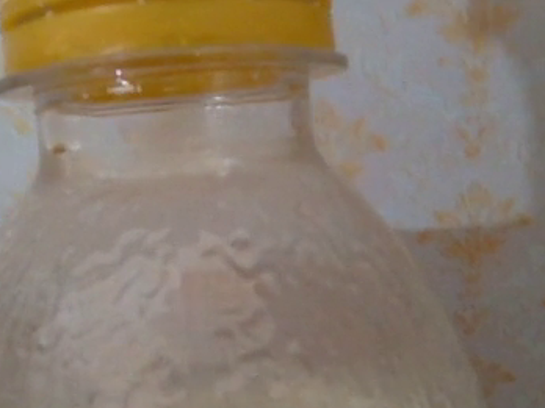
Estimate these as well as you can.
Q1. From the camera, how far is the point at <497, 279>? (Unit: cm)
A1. Approx. 36 cm.

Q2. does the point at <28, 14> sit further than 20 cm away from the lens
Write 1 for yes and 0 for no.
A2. 0

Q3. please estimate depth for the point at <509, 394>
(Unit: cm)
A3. Approx. 41 cm.

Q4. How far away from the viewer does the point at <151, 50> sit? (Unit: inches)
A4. Approx. 3 in.

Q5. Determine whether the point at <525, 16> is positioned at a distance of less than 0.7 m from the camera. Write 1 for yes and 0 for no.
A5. 1

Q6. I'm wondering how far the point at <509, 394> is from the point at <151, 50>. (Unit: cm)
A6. Approx. 41 cm.

